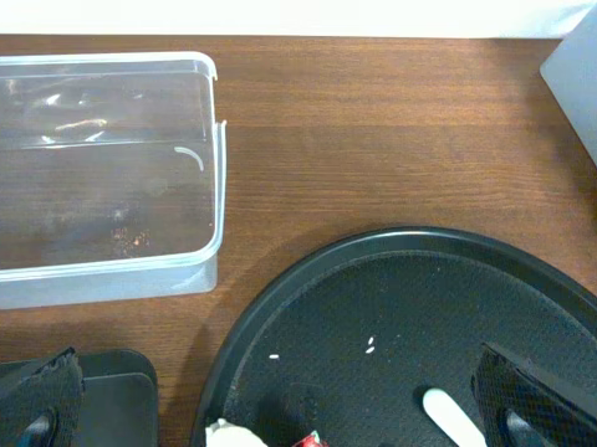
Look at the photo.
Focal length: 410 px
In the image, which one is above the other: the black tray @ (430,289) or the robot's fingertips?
In the image, the black tray @ (430,289) is above the robot's fingertips.
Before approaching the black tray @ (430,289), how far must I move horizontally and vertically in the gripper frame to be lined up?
Go 12.8 cm right and 13.0 cm down.
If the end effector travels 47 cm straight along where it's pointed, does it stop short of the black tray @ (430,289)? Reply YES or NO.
NO
